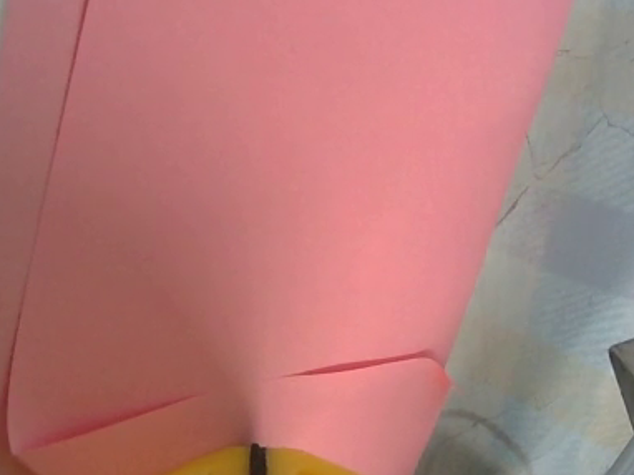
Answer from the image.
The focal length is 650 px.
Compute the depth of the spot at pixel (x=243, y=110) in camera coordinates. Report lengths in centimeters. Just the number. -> 7.3
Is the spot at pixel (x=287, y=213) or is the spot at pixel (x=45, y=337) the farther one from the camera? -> spot at pixel (x=287, y=213)
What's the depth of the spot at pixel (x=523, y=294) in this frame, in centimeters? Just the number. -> 16.6
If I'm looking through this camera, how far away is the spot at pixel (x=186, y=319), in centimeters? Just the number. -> 7.7
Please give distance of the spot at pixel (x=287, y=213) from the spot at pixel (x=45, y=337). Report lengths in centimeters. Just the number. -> 3.6
